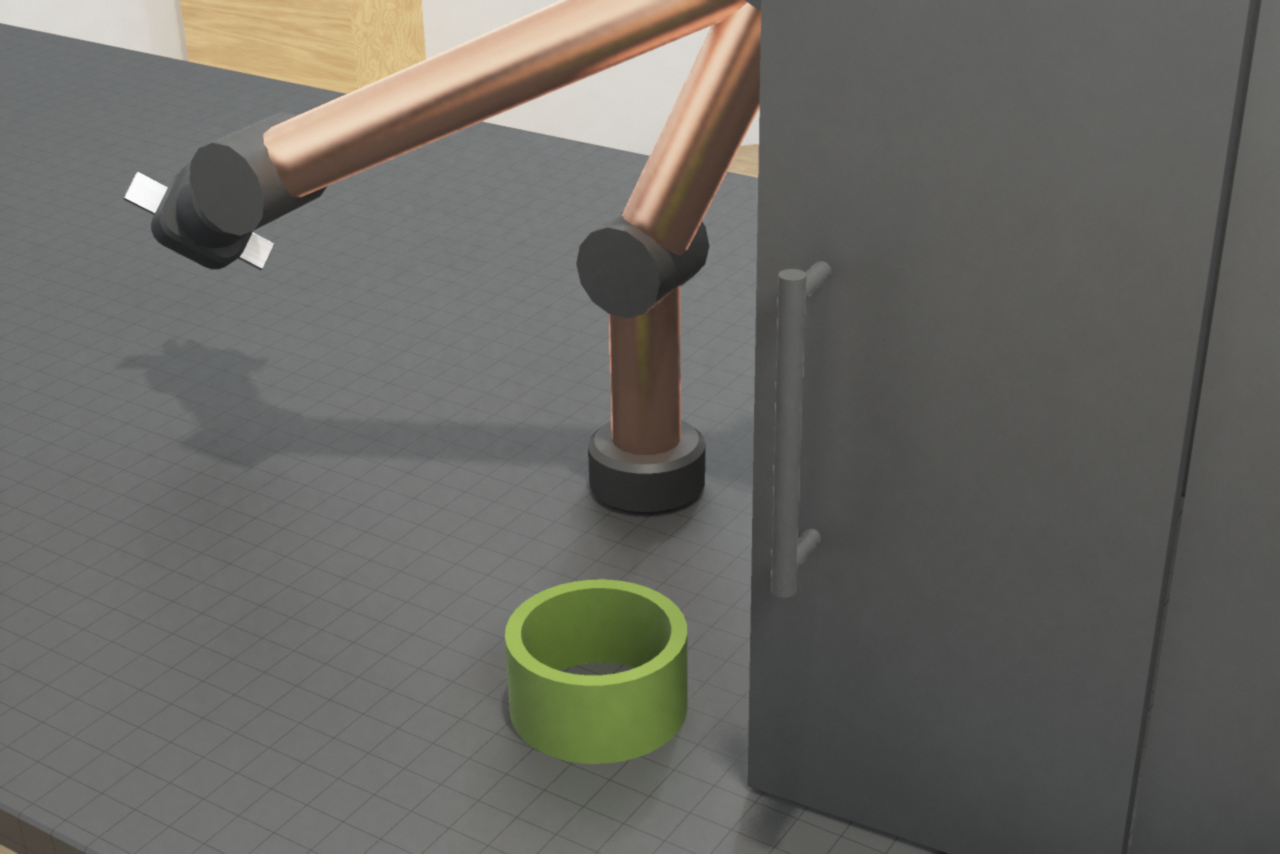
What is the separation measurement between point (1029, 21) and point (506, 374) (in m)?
0.675

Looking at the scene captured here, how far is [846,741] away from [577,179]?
87.0 cm

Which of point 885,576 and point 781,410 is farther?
point 885,576

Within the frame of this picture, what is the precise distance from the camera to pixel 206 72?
1.882 meters

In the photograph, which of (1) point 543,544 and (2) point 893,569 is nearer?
(2) point 893,569

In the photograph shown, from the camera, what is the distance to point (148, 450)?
1160 mm

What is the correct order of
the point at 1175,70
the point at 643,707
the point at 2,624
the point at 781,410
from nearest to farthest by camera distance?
the point at 1175,70 < the point at 781,410 < the point at 643,707 < the point at 2,624

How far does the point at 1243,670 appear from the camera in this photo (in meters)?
0.709

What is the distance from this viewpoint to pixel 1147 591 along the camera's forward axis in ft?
2.297

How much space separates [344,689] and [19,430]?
0.390m

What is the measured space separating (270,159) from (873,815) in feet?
1.623

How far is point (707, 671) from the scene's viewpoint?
3.081 ft

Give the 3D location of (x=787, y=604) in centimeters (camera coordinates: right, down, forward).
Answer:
(6.6, 7.9, 79.2)

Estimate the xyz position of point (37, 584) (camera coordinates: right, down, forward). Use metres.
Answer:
(-0.348, 0.091, 1.022)

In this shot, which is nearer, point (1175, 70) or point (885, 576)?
point (1175, 70)

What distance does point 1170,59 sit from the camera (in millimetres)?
605

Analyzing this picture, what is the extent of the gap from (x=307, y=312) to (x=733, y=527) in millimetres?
442

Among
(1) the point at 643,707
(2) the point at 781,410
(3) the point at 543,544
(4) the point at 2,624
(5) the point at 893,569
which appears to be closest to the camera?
(2) the point at 781,410

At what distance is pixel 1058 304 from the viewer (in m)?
0.665

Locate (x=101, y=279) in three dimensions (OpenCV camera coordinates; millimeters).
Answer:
(-428, -117, 1406)

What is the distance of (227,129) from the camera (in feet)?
5.641

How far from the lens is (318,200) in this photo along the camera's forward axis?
5.084ft

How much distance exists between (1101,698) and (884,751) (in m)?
0.112
